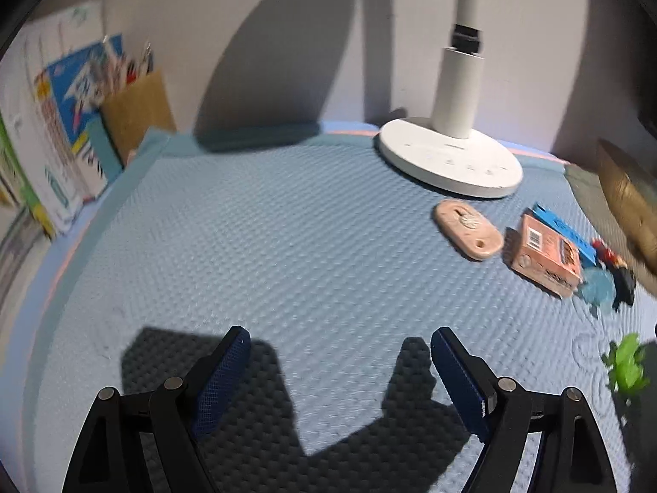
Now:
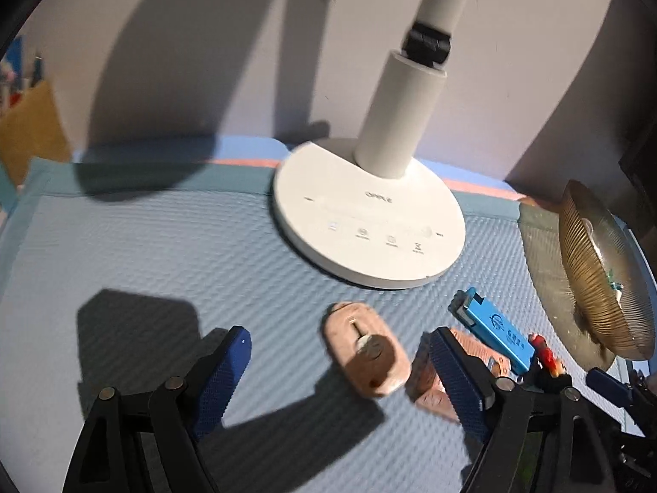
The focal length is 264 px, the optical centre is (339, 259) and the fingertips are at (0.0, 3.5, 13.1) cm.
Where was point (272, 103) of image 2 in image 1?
[362, 94]
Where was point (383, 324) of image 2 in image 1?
[478, 213]
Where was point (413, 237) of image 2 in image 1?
[485, 167]
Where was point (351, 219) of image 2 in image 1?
[439, 155]
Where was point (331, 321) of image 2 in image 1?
[439, 207]
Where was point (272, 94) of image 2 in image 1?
[361, 87]
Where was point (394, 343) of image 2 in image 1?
[489, 223]
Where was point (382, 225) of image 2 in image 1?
[461, 160]
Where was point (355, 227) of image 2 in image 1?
[443, 159]
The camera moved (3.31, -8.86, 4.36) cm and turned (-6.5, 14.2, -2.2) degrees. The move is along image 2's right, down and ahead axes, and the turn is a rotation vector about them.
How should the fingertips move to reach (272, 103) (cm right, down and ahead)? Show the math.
In image 1: (362, 94)
Lens distortion: too large to triangulate
Depth by eye ≈ 21.4 cm
Right of the camera ≈ -6.4 cm
Down from the camera ≈ -14.8 cm
Offset = (right, down, depth) − fingertips = (-6.4, -14.8, 21.4) − (0.0, 3.5, 13.1) = (-6.4, -18.3, 8.3) cm
Between the fingers? no
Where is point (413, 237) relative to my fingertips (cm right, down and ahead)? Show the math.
In image 1: (485, 167)
Lens distortion: too large to triangulate
Depth by eye ≈ 17.5 cm
Right of the camera ≈ 5.1 cm
Down from the camera ≈ -1.5 cm
Offset = (right, down, depth) − fingertips = (5.1, -1.5, 17.5) − (0.0, 3.5, 13.1) = (5.1, -5.0, 4.4) cm
Between the fingers? no
